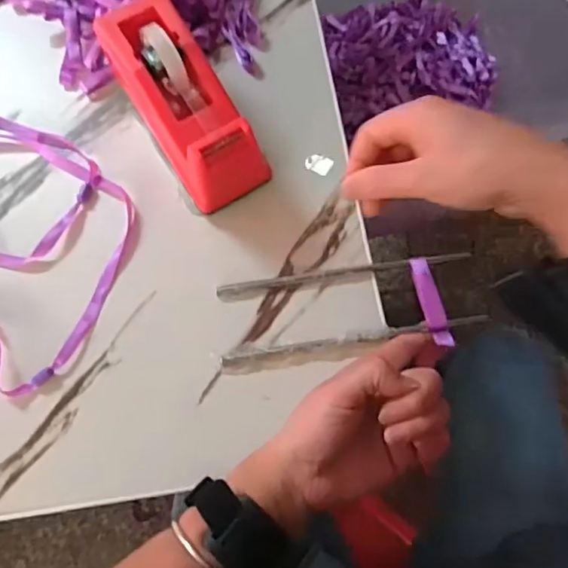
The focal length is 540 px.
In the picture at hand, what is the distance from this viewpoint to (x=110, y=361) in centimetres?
37.5

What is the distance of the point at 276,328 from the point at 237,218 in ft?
0.295

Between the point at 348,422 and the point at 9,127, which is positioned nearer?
the point at 348,422

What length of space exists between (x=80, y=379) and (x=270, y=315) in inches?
5.37

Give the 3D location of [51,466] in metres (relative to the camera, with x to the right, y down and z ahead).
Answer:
(-0.150, 0.118, 0.350)

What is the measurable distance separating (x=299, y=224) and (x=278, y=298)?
0.061 metres

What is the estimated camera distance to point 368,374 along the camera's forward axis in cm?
30.5

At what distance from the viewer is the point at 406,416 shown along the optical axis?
0.308 meters

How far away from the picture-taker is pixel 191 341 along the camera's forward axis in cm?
37.5

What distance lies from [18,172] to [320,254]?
0.810ft

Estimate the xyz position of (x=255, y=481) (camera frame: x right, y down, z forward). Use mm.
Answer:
(-16, 113, 311)

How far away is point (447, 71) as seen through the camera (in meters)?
0.805

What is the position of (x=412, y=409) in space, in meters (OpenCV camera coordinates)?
(0.073, 0.071, 0.308)

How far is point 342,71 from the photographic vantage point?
0.822m

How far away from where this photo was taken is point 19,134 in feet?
1.433

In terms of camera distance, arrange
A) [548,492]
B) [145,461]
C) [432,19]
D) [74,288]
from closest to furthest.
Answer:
[145,461], [74,288], [548,492], [432,19]

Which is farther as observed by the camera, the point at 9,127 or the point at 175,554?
the point at 9,127

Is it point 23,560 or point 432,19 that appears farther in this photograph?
point 23,560

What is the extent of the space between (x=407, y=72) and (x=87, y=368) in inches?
25.70

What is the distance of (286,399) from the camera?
1.186 feet

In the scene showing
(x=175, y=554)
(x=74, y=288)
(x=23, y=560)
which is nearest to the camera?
(x=175, y=554)

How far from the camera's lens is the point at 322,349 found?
0.369 meters

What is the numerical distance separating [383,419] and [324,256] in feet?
0.436
